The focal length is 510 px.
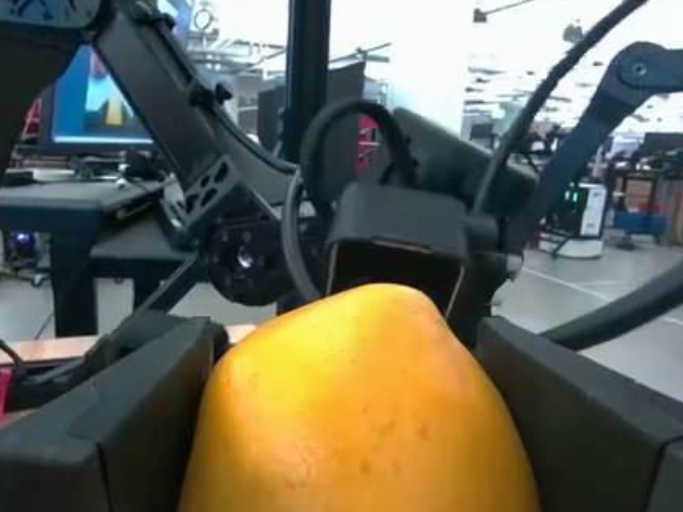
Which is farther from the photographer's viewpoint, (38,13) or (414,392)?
(38,13)

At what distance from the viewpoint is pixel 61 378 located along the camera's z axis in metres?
0.493

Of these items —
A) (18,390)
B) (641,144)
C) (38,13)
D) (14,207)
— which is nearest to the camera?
(38,13)

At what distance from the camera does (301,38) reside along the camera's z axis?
50.2cm

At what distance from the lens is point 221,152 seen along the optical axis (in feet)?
0.984

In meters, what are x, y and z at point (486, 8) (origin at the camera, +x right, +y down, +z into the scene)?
(1.256, -2.166, 4.514)

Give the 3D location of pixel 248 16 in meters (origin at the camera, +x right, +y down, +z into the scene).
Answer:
(-0.791, -2.020, 4.196)

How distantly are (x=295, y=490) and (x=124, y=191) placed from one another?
3.560ft

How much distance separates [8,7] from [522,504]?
1.311ft

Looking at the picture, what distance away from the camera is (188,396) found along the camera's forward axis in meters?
0.088

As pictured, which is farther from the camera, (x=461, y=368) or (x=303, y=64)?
(x=303, y=64)

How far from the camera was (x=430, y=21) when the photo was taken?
13.974ft

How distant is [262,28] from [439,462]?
463.6cm

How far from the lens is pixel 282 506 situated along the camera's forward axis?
0.069 m

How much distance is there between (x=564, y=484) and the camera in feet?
0.264

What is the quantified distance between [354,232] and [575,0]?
207.30 inches

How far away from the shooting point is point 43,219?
0.834m

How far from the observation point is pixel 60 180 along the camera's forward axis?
1.033 m

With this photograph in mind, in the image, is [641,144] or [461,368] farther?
[641,144]

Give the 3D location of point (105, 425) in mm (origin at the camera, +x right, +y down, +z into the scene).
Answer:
(-30, 21, 61)

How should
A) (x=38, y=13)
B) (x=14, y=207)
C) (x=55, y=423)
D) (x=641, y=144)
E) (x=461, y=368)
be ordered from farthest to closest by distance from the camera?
1. (x=641, y=144)
2. (x=14, y=207)
3. (x=38, y=13)
4. (x=461, y=368)
5. (x=55, y=423)

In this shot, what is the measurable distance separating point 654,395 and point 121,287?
968 millimetres
